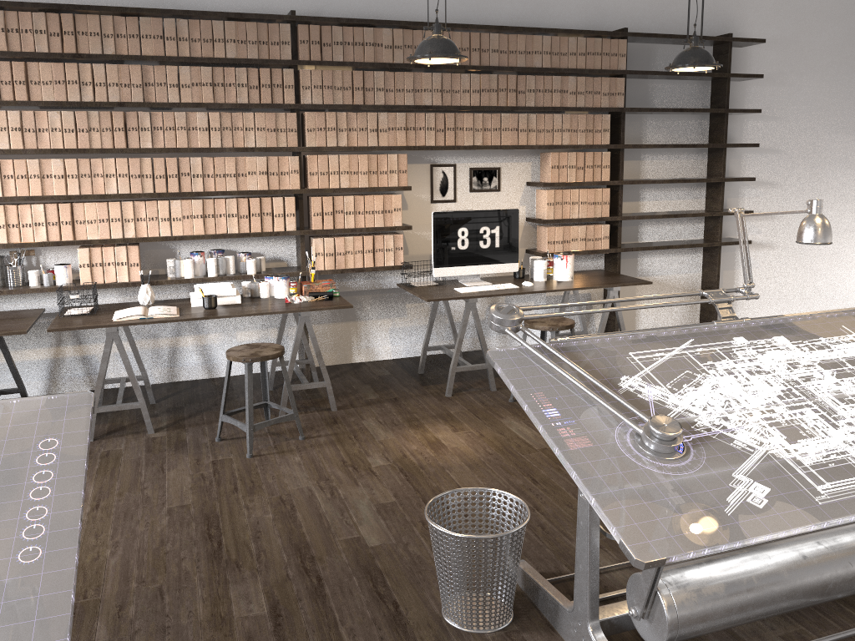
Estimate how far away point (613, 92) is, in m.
5.582
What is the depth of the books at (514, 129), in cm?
539.0
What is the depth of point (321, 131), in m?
4.904
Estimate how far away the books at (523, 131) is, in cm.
541.4
